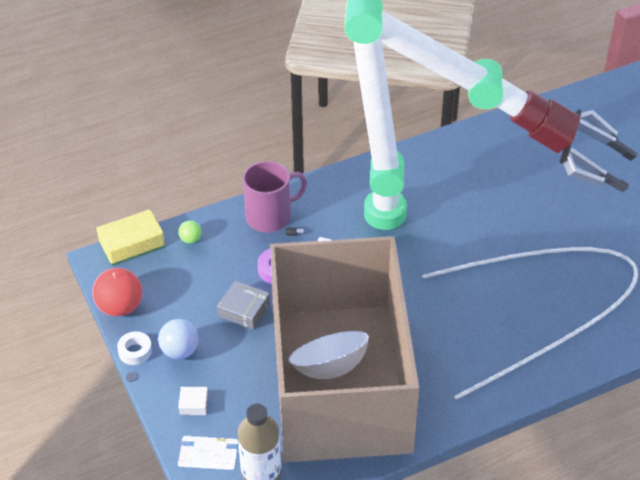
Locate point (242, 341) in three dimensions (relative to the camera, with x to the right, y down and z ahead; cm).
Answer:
(-12.9, 16.9, 203.9)

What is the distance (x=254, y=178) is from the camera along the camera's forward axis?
7.248 feet

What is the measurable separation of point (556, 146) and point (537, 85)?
1.614m

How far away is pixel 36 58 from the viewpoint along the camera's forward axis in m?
3.751

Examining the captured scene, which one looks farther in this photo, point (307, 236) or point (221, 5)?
point (221, 5)

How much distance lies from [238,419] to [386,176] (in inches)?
19.61

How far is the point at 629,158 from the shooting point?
2136 mm

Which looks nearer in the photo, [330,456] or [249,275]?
[330,456]

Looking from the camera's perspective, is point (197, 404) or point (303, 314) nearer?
point (197, 404)

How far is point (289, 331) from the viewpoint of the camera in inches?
80.68

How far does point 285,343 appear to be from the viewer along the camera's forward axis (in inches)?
80.00

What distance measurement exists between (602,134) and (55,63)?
82.85 inches

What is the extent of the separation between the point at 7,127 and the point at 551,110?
1.964 metres

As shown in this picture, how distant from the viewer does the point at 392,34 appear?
192.1 cm

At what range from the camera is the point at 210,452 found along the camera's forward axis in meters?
1.891

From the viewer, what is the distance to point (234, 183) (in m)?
3.372

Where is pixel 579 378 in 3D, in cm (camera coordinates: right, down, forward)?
(42.0, 22.4, 198.2)
